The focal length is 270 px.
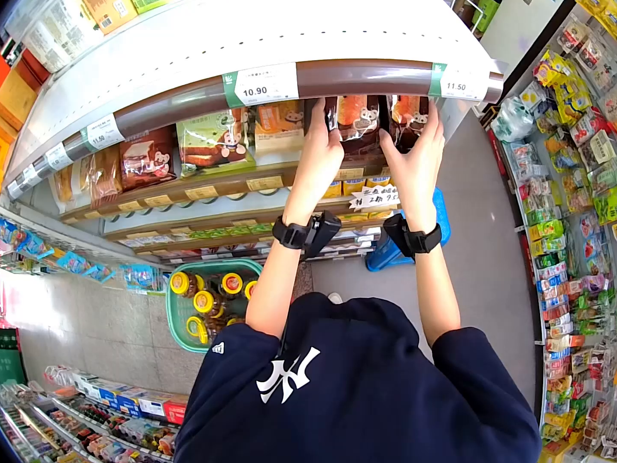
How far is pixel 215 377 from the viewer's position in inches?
11.40

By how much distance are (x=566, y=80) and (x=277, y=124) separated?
171.1 cm

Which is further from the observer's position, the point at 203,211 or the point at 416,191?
the point at 203,211

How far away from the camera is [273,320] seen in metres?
0.39

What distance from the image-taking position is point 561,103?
85.0 cm

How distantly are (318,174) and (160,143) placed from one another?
0.29 metres

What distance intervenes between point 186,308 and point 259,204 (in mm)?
619

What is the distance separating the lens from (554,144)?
1.05 m

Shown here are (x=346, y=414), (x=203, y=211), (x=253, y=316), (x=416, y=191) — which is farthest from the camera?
(x=203, y=211)

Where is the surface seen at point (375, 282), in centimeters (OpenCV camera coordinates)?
(39.8, 30.9, 153.3)

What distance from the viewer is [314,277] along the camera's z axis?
5.008ft

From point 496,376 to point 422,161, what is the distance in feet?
1.03

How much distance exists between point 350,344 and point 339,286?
115.9 cm

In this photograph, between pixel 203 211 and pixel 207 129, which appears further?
pixel 203 211

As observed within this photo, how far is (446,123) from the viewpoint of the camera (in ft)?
1.15

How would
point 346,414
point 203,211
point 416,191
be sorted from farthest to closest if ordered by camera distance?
point 203,211 > point 416,191 > point 346,414

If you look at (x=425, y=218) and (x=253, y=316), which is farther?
(x=253, y=316)

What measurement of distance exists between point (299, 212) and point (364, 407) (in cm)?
23.9

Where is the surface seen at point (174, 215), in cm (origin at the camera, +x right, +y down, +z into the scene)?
(-33.7, -3.8, 60.2)

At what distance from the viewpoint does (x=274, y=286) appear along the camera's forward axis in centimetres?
37.8

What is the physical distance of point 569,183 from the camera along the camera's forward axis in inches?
39.00

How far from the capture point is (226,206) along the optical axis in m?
0.59

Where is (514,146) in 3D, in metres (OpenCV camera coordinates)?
(1.477, -0.631, 1.420)
